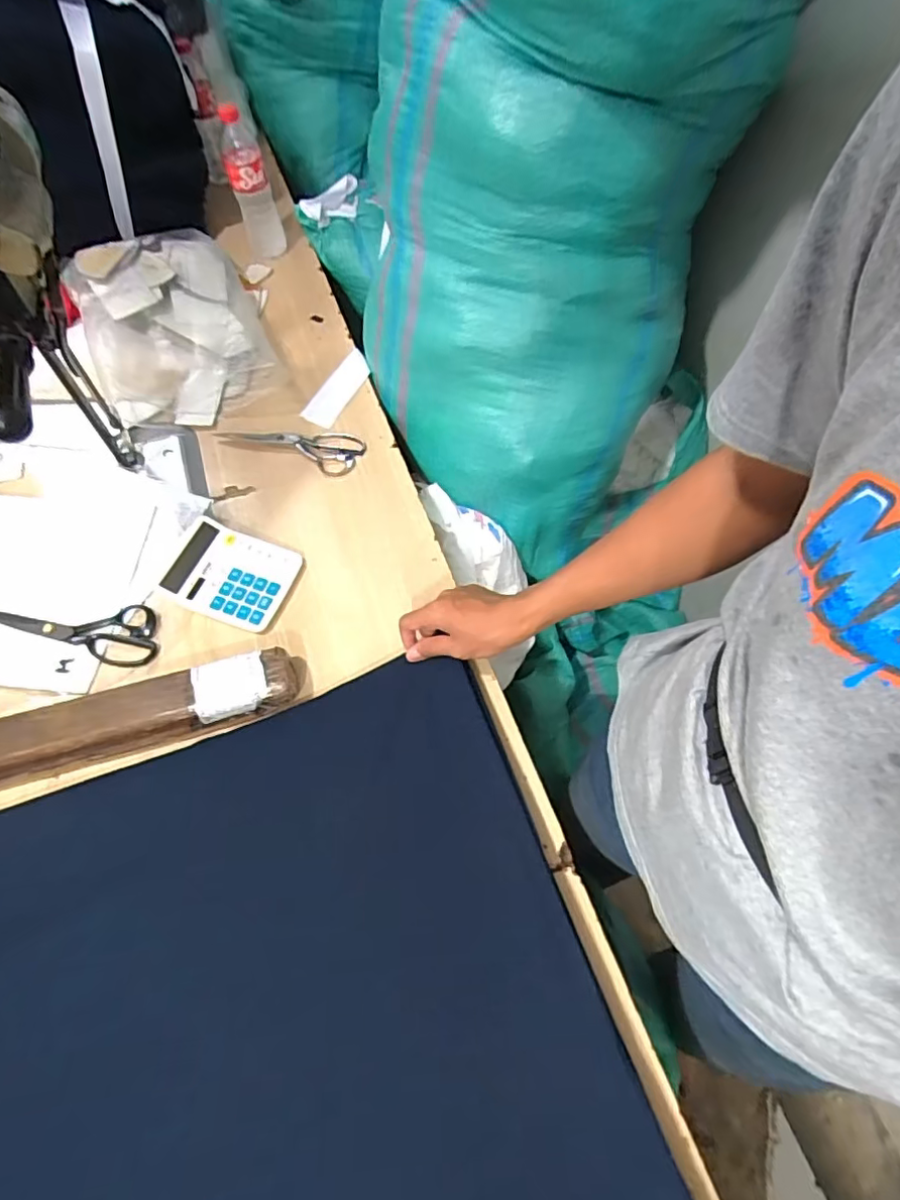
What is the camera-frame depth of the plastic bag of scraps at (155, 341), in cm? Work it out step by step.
Edges: (139, 238), (208, 427)
Actual size across the view: about 33.7 cm
Size in the image = sqrt((208 - 139)^2 + (427 - 238)^2) = 201 px
Focal length: about 570 px
Depth = focal length * actual size / size in the image = 570 * 33.7 / 201 = 95.6 cm
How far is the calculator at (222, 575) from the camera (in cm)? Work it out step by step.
Edges: (177, 554), (287, 598)
Actual size across the view: about 15.0 cm
Size in the image = sqrt((287 - 177)^2 + (598 - 554)^2) = 118 px
Depth = focal length * actual size / size in the image = 570 * 15.0 / 118 = 72.5 cm
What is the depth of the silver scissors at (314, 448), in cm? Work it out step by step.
Edges: (220, 441), (366, 444)
Actual size across the view: about 21.9 cm
Size in the image = sqrt((366 - 220)^2 + (444 - 441)^2) = 146 px
Depth = focal length * actual size / size in the image = 570 * 21.9 / 146 = 85.5 cm
